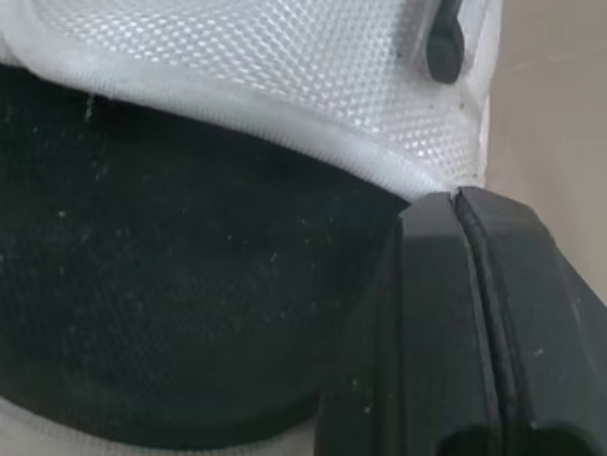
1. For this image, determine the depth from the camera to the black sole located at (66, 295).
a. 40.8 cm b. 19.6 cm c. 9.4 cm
c
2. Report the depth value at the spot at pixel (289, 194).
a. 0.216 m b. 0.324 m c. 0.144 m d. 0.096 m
d
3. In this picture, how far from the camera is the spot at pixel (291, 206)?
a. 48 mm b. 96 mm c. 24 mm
b
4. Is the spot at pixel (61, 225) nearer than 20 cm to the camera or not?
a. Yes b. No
a
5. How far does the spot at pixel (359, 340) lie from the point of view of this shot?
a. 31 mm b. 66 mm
b
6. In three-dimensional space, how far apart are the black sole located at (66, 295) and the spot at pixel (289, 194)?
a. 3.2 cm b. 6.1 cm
a
